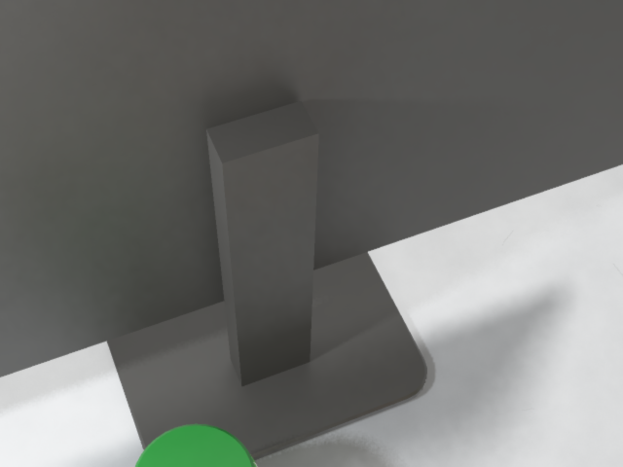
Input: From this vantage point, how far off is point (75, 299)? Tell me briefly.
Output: Looks like 61.9 cm.
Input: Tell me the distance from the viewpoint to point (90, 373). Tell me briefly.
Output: Estimated at 76.3 cm.
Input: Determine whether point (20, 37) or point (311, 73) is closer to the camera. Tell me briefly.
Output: Point (20, 37) is closer.
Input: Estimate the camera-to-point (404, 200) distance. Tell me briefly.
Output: Maybe 68.1 cm.
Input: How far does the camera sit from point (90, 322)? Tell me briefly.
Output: That's 64.6 cm.
